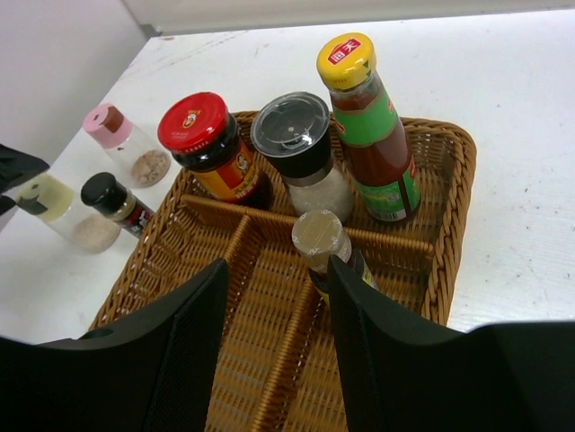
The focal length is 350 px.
How far from the camera would you say the small pale-capped bottle at (319,238) is (centimetres)? Digits only. 18.8
How far from the camera would you say the surface at (5,85) is (centimetres)? Digits only. 58.0
How far from the camera would you say the surface at (18,265) is (centimetres)? Digits only. 50.0
How far from the camera would you say the surface at (507,201) is (centimetres)? Digits only. 32.9
How far from the camera would you say the surface at (468,88) is (centimetres)? Digits only. 40.9
How far from the camera would you say the surface at (221,240) is (centimetres)? Digits only. 39.9
distance from camera to the surface at (210,301) (centimetres)? Digits only. 11.4
